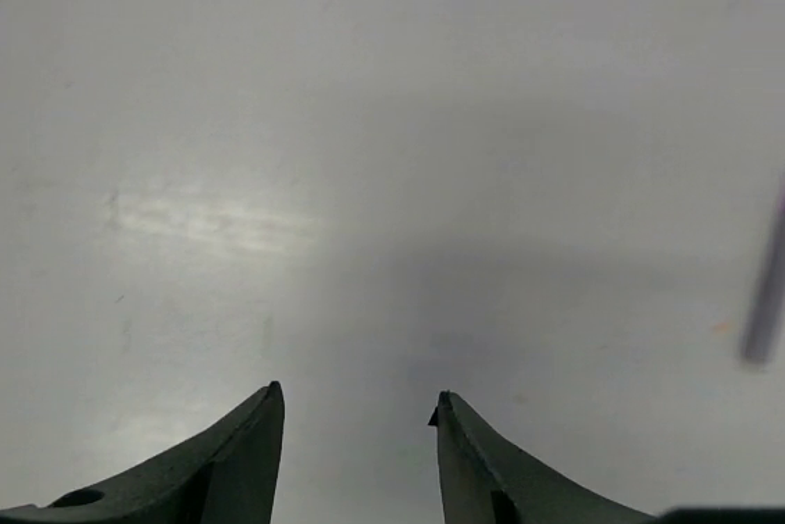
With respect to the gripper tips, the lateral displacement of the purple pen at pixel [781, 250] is 0.21 meters right.
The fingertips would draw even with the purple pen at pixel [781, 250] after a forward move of 0.13 meters.
